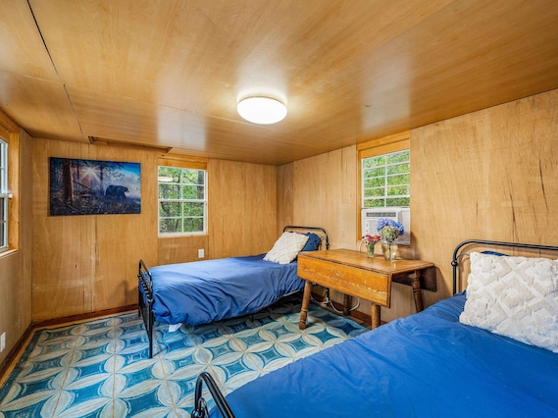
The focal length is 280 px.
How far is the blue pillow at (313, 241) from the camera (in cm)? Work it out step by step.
Opposite edges: (311, 232), (311, 251)
Actual size ≈ 26.0 cm
Apparent size = 251 - 232 = 19 px
Depth = focal length · actual size / apparent size = 280 · 26.0 / 19 = 383.2 cm
